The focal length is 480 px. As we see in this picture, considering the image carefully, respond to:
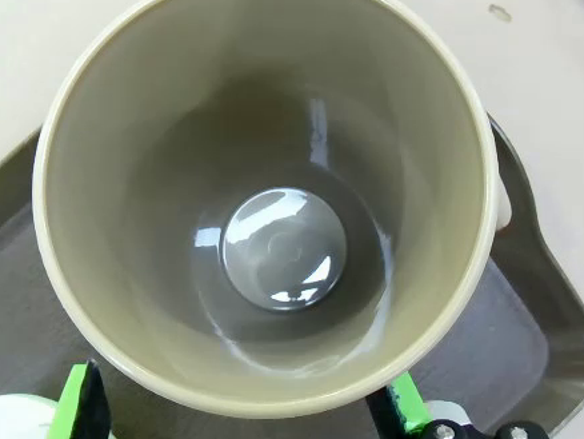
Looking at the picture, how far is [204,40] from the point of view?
0.349ft

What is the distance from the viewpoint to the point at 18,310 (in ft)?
0.795

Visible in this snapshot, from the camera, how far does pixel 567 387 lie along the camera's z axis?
216 mm

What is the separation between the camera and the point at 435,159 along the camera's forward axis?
108 mm

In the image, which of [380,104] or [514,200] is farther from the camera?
[514,200]

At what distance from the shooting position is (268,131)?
15.6 cm

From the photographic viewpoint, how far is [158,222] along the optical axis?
0.138 m

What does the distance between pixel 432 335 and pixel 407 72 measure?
5.7cm

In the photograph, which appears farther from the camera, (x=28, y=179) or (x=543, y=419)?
(x=28, y=179)

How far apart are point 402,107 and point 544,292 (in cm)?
16.8

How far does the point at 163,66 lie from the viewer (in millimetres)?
106

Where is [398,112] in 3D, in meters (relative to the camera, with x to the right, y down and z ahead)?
(0.026, -0.026, 0.115)

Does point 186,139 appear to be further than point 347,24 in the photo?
Yes

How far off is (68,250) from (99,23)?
0.775 ft

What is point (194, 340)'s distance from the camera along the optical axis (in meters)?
0.123

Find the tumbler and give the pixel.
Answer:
[259,180]

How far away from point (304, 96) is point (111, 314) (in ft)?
0.264

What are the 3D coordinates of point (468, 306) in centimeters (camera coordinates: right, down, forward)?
(9.2, 4.5, 23.8)
